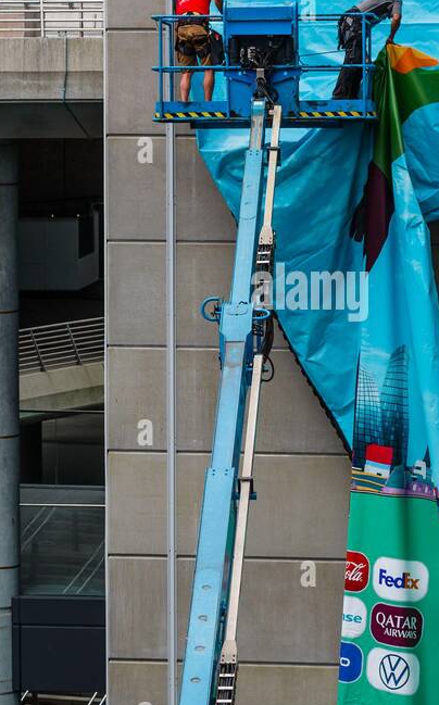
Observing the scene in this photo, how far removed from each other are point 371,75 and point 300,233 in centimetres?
197

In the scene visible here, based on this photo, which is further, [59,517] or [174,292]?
[59,517]

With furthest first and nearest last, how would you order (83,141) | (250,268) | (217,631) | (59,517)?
(83,141)
(59,517)
(250,268)
(217,631)

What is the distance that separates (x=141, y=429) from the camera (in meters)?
24.8

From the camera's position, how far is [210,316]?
59.9 ft

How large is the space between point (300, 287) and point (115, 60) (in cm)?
361

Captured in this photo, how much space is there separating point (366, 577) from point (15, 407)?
27.3 ft

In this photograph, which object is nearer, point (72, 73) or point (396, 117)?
point (396, 117)

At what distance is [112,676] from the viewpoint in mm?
25131

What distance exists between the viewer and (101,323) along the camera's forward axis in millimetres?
42647

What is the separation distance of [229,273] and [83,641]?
738 centimetres

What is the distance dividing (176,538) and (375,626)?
287 cm

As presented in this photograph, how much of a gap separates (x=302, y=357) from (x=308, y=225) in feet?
5.19

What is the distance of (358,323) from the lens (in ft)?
77.2

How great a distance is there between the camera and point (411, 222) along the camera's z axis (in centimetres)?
2297

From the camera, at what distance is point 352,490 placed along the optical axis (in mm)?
23260

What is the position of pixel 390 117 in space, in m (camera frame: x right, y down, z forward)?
(1.92, -2.64, 22.93)

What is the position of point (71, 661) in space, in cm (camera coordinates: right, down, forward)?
(-212, 443, 2952)

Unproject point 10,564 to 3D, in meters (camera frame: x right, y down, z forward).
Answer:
(-3.03, 3.07, 29.88)

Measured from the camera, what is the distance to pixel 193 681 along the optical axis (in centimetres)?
1395

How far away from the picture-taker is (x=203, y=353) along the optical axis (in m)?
24.7

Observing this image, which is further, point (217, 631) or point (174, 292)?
point (174, 292)

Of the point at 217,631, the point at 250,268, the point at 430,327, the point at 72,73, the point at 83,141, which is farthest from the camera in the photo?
the point at 83,141
